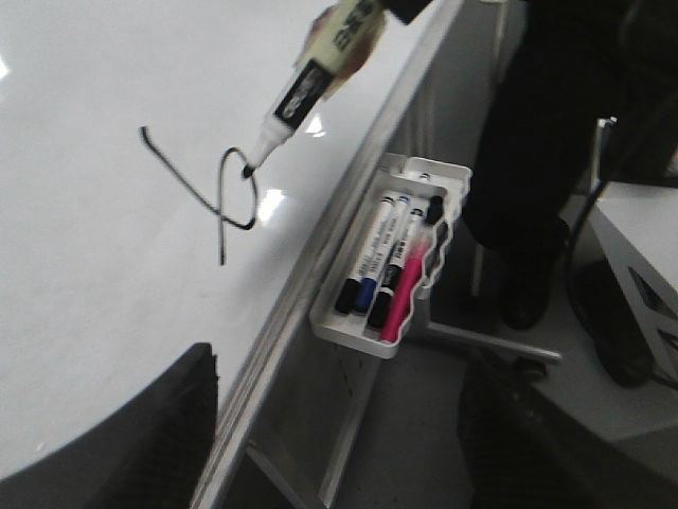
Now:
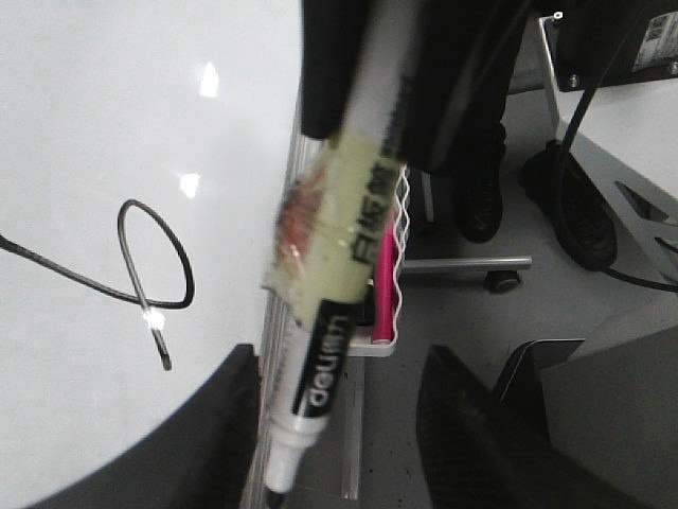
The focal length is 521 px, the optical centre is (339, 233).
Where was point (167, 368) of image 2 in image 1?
[222, 264]
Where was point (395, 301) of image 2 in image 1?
[407, 313]
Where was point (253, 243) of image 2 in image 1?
[307, 207]
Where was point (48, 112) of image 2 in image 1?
[198, 75]
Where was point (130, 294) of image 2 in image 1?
[215, 207]
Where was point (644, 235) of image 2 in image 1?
[649, 327]
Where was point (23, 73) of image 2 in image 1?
[190, 46]
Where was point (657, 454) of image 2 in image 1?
out of view
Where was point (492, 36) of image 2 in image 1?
moved
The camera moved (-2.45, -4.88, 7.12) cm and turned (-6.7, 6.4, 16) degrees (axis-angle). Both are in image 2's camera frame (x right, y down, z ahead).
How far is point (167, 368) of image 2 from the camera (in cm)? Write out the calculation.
Match in image 1: (222, 264)
Lens distortion: small
Corrected for the turn = (222, 264) rotated by (6.7, -6.4, -16) degrees = (165, 244)
Parallax in y = 244 - 368 = -124 px
Pixels from centre = 244 - 233 = 11 px
Depth = (focal length × move down - pixels from centre × move ahead) / parallax = (521 × (-4.88) - 11 × 7.12) / (-124) = (-2542.48 - 78.32) / (-124) = -2620.8 / (-124) = 21.1 cm
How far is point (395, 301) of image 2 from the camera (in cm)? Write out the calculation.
Match in image 1: (407, 313)
Lens distortion: small
Corrected for the turn = (407, 313) rotated by (6.7, -6.4, -16) degrees = (359, 238)
Parallax in y = 238 - 301 = -63 px
Pixels from centre = 238 - 233 = 5 px
Depth = (focal length × move down - pixels from centre × move ahead) / parallax = (521 × (-4.88) - 5 × 7.12) / (-63) = (-2542.48 - 35.6) / (-63) = -2578.08 / (-63) = 40.9 cm
